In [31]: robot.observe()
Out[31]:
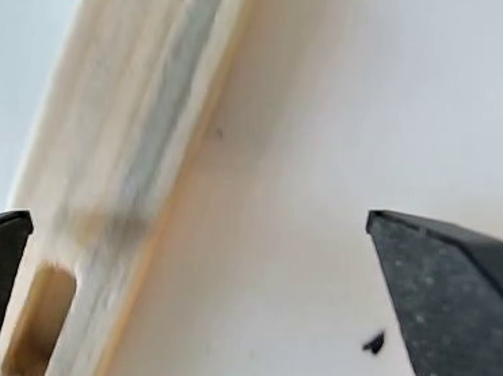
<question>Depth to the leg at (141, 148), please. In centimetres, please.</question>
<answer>9.8</answer>
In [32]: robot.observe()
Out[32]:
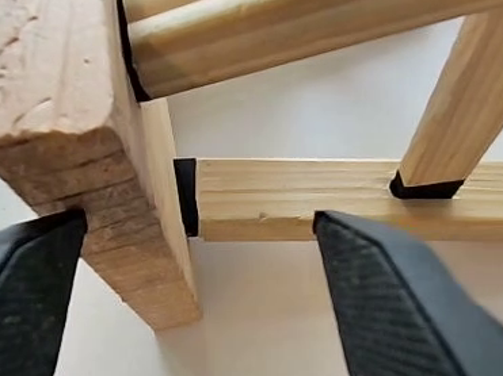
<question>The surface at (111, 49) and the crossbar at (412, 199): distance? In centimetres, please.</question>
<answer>14.9</answer>
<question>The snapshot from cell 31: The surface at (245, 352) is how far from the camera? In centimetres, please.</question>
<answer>11.7</answer>
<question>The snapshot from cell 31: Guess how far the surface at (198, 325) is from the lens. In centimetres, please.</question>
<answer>11.6</answer>
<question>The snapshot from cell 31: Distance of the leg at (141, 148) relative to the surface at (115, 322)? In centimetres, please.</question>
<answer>4.4</answer>
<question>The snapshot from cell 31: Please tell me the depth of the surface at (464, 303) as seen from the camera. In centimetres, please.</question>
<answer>6.8</answer>
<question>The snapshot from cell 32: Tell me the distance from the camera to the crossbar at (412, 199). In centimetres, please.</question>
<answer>18.7</answer>
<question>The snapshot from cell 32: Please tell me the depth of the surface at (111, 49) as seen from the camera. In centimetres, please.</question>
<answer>8.0</answer>
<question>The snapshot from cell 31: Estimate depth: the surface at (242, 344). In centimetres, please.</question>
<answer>11.7</answer>
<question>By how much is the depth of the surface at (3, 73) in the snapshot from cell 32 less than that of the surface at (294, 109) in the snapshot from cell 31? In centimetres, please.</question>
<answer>4.1</answer>
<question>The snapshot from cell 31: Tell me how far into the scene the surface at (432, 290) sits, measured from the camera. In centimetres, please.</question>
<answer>7.6</answer>
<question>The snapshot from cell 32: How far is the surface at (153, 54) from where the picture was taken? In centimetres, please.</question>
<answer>9.5</answer>
